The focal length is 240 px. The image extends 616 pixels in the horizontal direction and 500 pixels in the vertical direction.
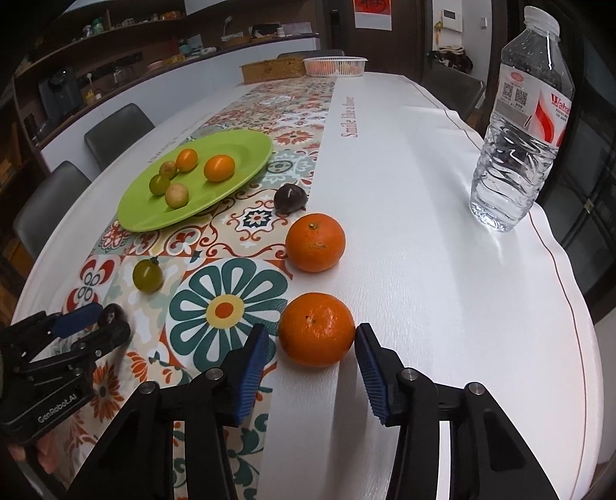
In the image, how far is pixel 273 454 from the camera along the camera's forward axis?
3.79 inches

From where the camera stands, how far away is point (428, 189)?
0.709 feet

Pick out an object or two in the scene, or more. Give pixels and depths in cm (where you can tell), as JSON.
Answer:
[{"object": "white table", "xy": [443, 239], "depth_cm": 17.5}, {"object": "water bottle", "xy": [524, 127]}]

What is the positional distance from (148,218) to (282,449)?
0.243 meters

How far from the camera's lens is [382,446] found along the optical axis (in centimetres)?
9.5

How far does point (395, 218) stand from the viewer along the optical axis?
0.192m

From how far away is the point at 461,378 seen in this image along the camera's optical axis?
0.110 meters

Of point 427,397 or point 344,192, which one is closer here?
point 427,397

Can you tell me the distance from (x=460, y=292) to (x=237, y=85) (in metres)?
1.106

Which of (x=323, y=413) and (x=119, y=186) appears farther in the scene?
(x=119, y=186)

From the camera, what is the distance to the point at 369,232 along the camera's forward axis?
0.184 metres

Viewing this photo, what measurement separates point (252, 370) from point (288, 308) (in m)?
0.039

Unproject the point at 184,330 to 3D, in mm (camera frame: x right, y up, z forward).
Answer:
(-88, -45, 144)

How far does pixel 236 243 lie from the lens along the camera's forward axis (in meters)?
0.189

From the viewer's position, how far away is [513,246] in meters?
0.165

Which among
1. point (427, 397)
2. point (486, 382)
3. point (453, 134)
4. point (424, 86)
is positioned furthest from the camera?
point (424, 86)

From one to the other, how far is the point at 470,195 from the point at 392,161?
0.100 meters

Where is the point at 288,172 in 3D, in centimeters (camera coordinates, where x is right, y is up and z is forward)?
(-2.6, 10.1, 24.7)
